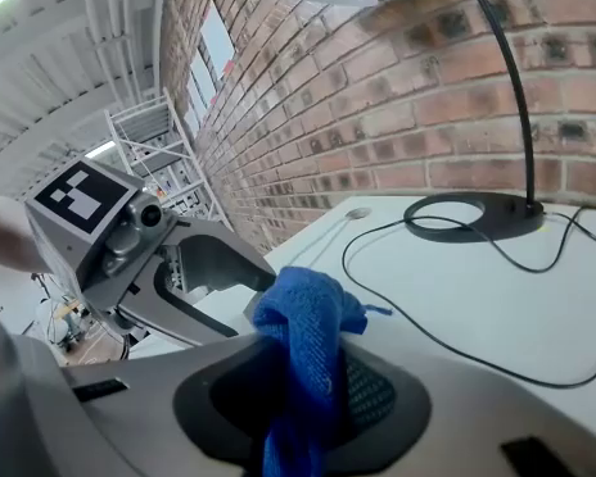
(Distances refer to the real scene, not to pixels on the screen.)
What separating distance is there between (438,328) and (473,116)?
1.036ft

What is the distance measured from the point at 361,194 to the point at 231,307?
40.0 cm

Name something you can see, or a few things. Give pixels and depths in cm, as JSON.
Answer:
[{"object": "blue cloth", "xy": [308, 340], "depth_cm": 7.7}]

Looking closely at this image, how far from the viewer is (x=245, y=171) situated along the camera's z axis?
0.973 m

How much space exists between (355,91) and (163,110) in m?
2.138

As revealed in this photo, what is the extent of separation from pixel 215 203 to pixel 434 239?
1.942 m

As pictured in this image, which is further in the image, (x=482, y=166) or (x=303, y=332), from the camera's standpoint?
(x=482, y=166)

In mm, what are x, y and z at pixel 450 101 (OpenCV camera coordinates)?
(242, -219, 216)

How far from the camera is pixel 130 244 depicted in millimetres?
116

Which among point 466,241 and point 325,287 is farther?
point 466,241

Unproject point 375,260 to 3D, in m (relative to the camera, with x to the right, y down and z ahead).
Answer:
(0.104, 0.031, 0.249)

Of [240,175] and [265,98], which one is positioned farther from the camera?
[240,175]

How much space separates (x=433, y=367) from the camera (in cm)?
11.2

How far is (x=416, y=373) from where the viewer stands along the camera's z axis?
0.114 m

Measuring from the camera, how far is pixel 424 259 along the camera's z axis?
0.211 m

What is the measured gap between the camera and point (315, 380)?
0.227ft

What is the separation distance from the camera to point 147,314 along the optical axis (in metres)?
0.106

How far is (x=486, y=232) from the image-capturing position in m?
0.175
